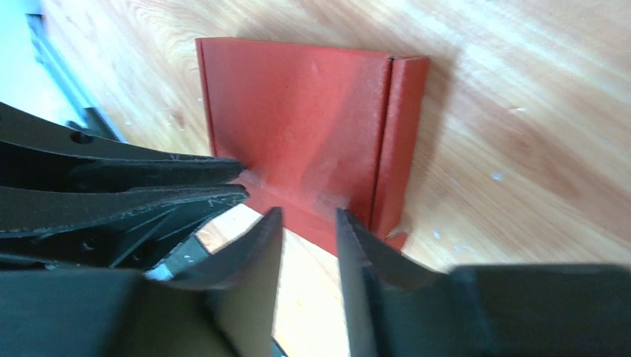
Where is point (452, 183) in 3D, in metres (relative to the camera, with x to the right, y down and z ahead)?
(0.061, 0.003, 0.138)

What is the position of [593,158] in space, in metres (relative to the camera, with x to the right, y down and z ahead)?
(0.092, -0.006, 0.104)

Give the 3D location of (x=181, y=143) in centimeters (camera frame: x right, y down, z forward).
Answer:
(-12.1, -3.1, 29.4)

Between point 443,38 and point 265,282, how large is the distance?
0.111 metres

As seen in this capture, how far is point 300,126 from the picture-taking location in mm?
150

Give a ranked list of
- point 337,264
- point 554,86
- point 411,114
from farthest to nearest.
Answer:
1. point 337,264
2. point 411,114
3. point 554,86

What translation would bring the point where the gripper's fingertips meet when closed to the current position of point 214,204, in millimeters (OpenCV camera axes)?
(-47, -3, 25)

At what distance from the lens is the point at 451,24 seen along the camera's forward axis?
11.9 centimetres

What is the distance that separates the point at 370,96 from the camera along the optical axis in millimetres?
120

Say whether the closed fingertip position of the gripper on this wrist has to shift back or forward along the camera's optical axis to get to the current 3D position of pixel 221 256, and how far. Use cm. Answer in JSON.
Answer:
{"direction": "back", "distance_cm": 6.2}

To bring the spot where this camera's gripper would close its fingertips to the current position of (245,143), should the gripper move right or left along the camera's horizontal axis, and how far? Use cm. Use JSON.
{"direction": "left", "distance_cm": 3.2}

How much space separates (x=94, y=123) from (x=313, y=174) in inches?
15.49

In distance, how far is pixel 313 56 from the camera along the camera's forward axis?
13.1 centimetres

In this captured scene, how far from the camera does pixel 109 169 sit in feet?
0.516

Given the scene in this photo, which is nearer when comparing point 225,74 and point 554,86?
point 554,86

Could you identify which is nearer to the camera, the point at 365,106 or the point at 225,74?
the point at 365,106

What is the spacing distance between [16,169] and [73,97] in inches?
16.21

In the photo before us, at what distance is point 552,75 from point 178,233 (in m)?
0.189

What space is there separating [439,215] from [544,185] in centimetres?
4.3

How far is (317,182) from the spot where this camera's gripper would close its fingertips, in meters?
0.018

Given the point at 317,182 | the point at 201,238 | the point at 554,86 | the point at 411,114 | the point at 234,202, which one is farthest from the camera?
the point at 201,238

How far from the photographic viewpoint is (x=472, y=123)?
0.125 metres

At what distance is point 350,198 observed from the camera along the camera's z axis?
145mm

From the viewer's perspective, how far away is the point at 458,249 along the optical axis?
0.146 meters

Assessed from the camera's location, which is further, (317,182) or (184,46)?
(184,46)

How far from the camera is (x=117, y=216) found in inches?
5.70

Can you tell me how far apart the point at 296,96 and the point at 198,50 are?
7.6 centimetres
